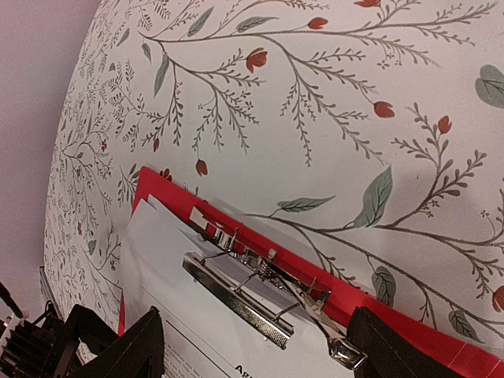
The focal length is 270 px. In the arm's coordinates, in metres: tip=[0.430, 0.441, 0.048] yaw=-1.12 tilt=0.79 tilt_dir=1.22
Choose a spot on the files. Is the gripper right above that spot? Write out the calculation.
Files: pixel (173, 300)
Where the gripper would land: (287, 306)
Offset right in the picture ≈ -0.088 m
Offset up in the picture ≈ -0.015 m, after correcting for the viewing angle (in raw pixels, the point is above the landing spot)
Picture right, in the arm's axes = (cos(yaw), sin(yaw)) = (cos(-1.12), sin(-1.12)) = (0.436, -0.900)
Picture up, in the arm's axes = (-sin(yaw), cos(yaw)) = (0.900, 0.436)
Move = offset right × picture right + offset up × picture up = -0.088 × (0.436, -0.900) + (-0.015) × (0.900, 0.436) = (-0.052, 0.073) m
New position = tip + move = (0.430, 0.441) + (-0.052, 0.073) = (0.378, 0.514) m
Distance to move = √((-0.052)² + 0.073²) = 0.090 m
Lined up (within 0.02 m)? 0.090 ≥ 0.02, so no
